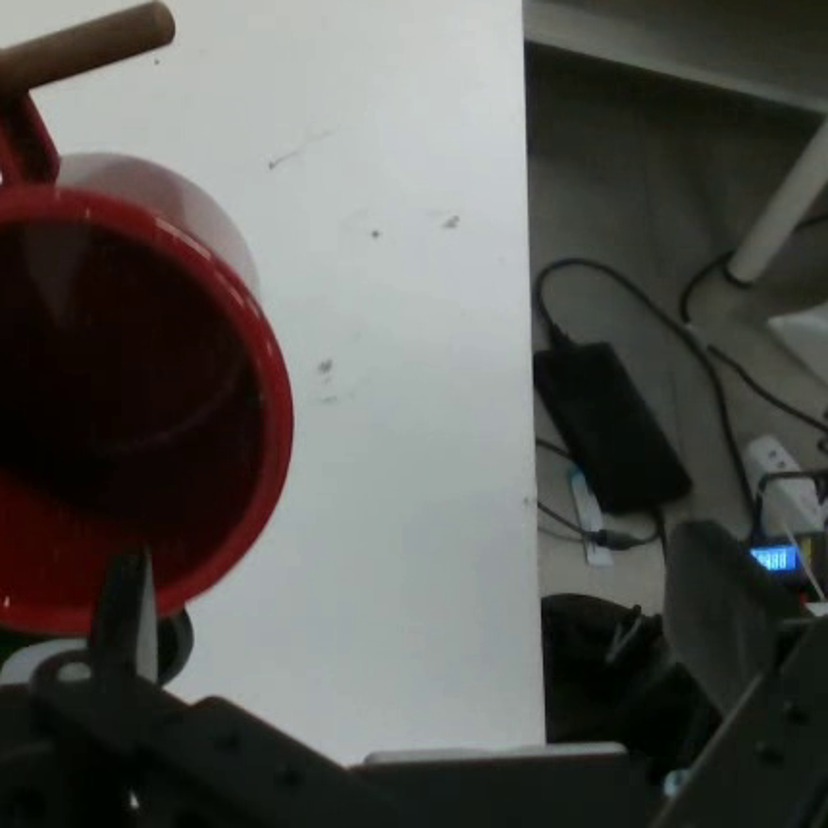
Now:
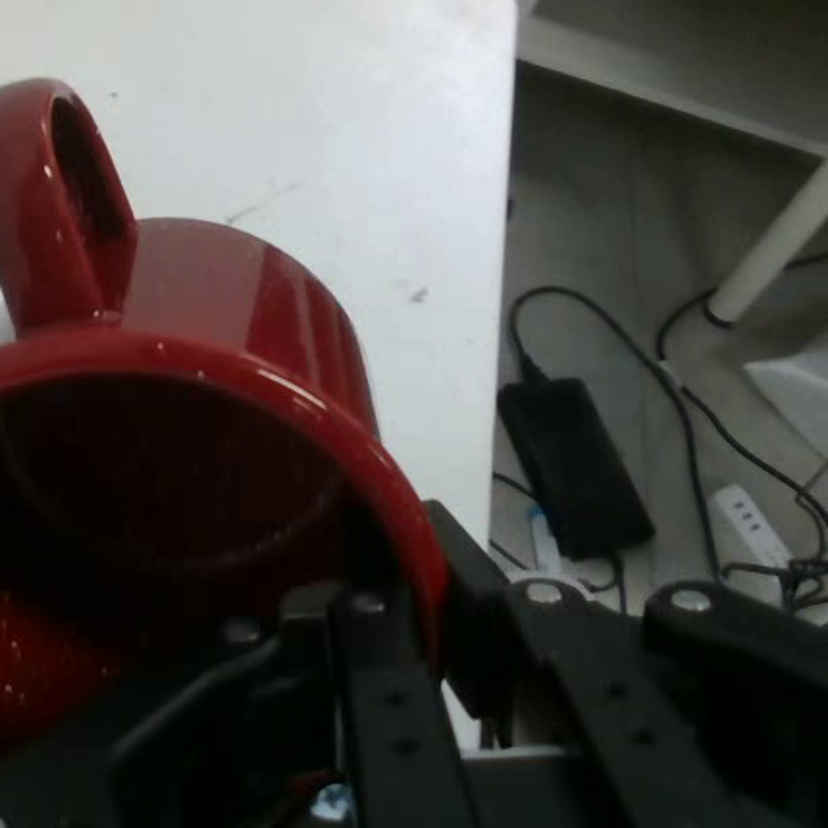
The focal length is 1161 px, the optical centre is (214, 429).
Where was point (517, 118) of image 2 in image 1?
[528, 104]
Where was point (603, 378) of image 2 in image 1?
[630, 342]
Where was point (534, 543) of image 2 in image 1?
[575, 501]
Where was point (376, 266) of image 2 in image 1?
[408, 198]
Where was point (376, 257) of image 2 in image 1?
[407, 190]
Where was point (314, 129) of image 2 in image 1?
[342, 82]
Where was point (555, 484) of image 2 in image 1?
[590, 442]
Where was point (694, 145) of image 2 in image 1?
[703, 119]
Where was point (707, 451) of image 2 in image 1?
[738, 406]
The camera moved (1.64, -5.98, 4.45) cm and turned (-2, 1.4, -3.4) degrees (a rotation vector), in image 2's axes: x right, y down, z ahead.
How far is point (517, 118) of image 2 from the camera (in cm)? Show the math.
In image 1: (528, 104)
Lens distortion: small
Without the rotation = (528, 104) rotated by (2, -1.4, 3.4) degrees = (521, 81)
Shift in y = 81 - 118 = -37 px
Pixels from centre = 81 - 429 = -348 px
Depth = (focal length × move down - pixels from centre × move ahead) / shift = (1161 × (-5.98) - (-348) × 4.45) / (-37) = (-6942.78 - (-1548.6)) / (-37) = -5394.18 / (-37) = 145.8 cm
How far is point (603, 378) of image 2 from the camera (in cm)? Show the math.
In image 1: (630, 342)
Lens distortion: small
Without the rotation = (630, 342) rotated by (2, -1.4, 3.4) degrees = (605, 326)
Shift in y = 326 - 378 = -52 px
Pixels from centre = 326 - 429 = -103 px
Depth = (focal length × move down - pixels from centre × move ahead) / shift = (1161 × (-5.98) - (-103) × 4.45) / (-52) = (-6942.78 - (-458.35)) / (-52) = -6484.43 / (-52) = 124.7 cm
